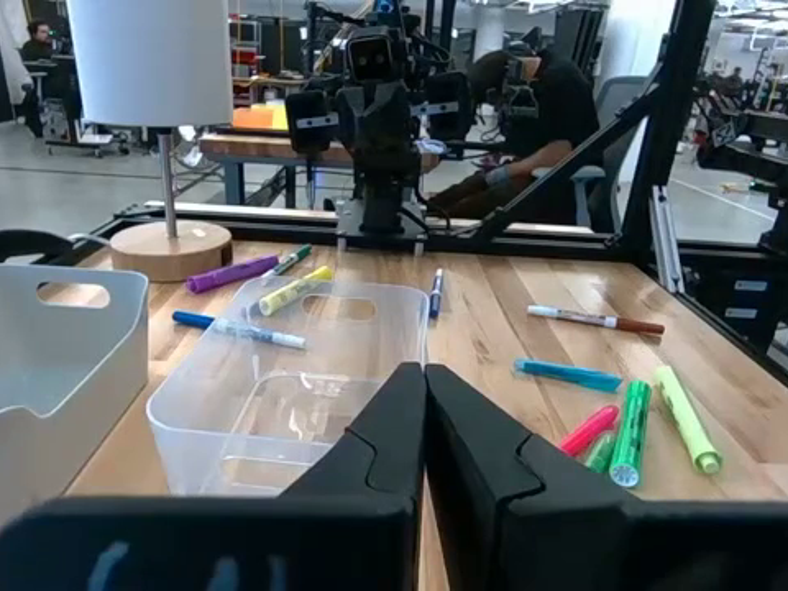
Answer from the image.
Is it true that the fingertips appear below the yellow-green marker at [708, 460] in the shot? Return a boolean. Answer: false
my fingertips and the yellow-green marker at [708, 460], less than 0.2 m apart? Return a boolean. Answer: false
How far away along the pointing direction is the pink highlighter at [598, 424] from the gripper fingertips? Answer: 0.23 m
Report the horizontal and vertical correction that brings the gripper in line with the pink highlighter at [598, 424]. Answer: right by 0.15 m and down by 0.16 m
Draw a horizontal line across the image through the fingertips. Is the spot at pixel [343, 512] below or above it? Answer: below
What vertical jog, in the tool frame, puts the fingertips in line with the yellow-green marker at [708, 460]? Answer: down by 0.16 m
